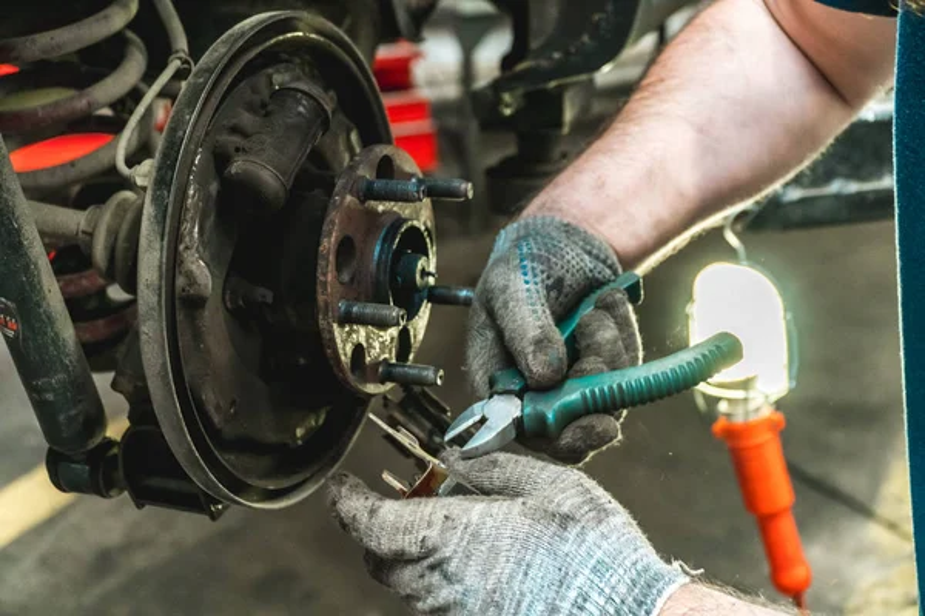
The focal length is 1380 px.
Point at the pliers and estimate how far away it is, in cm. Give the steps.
Location: (586, 390)
Edges: (444, 436), (734, 338)
Span in the image = √((734 - 444)² + (436 - 338)²) = 306 px
Real span ≈ 16.8 cm
Distance = focal length · real span / span in the image = 1380 · 16.8 / 306 = 75.8 cm
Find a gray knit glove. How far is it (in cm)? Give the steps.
Location: (534, 313)
Edges: (528, 220), (580, 461)
Span in the image = √((580 - 528)² + (461 - 220)²) = 247 px
Real span ≈ 15.1 cm
Distance = focal length · real span / span in the image = 1380 · 15.1 / 247 = 84.4 cm
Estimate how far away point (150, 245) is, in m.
0.75
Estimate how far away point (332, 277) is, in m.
0.78
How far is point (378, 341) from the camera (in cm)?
82.7
